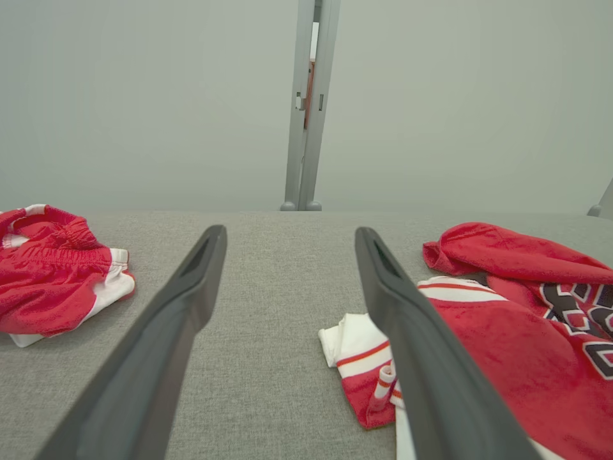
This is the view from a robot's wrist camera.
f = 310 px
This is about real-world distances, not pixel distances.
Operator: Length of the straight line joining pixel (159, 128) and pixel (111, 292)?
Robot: Roughly 19.4 in
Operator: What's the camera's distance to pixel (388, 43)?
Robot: Roughly 25.6 in
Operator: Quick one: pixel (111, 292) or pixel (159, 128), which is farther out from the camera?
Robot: Pixel (159, 128)
